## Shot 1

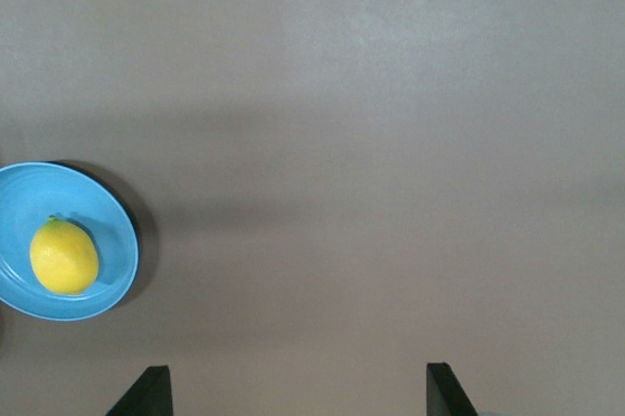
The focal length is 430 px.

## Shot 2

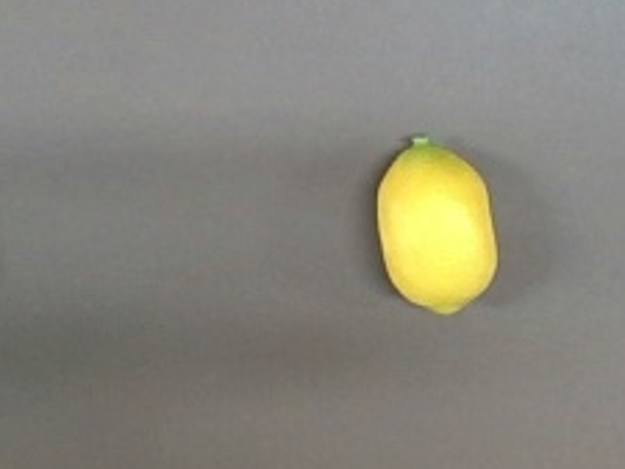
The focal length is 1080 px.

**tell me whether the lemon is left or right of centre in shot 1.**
left

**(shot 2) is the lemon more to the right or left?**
right

